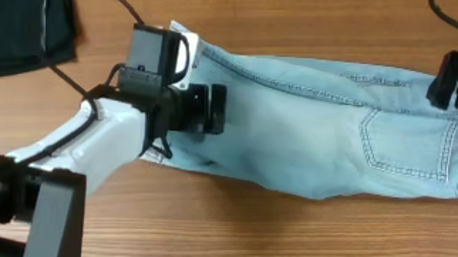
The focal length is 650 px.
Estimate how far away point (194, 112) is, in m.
0.852
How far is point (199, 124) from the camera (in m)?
0.852
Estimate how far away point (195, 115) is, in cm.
85.2
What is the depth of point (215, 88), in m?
0.868
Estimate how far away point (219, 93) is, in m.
0.867
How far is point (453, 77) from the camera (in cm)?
75.6
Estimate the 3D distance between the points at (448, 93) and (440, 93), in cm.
1.0
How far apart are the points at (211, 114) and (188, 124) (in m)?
0.035
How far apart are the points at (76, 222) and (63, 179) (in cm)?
3.5
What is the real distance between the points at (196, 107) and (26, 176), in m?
0.370
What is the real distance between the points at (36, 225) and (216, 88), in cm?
43.2
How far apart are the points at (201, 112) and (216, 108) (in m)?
0.026
